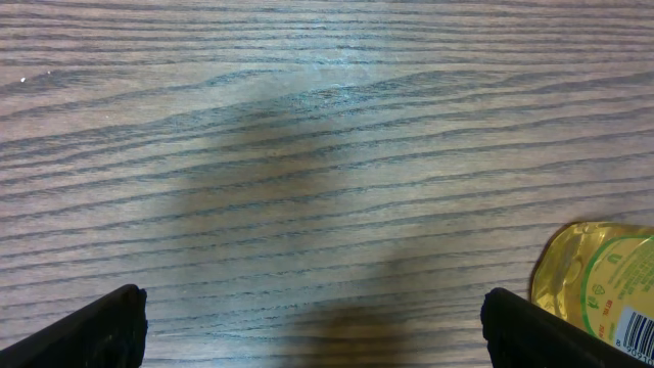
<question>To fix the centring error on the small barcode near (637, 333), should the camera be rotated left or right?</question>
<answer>right</answer>
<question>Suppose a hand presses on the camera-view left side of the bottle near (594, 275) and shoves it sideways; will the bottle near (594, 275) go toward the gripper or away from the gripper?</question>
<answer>away from the gripper</answer>
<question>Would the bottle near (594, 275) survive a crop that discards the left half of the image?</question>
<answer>yes</answer>
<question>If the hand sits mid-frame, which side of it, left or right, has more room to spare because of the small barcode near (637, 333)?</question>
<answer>left</answer>
